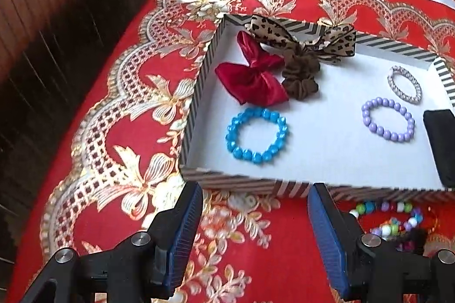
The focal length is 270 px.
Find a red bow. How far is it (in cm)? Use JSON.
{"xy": [251, 83], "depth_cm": 27.4}
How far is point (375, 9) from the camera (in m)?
0.408
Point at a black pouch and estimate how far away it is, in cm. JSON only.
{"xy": [453, 158], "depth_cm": 23.1}
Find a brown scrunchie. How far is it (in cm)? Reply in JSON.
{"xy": [299, 83], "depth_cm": 28.9}
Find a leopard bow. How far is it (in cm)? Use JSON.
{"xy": [335, 44], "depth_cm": 32.4}
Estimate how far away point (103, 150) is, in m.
0.246
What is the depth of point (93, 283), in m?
0.063
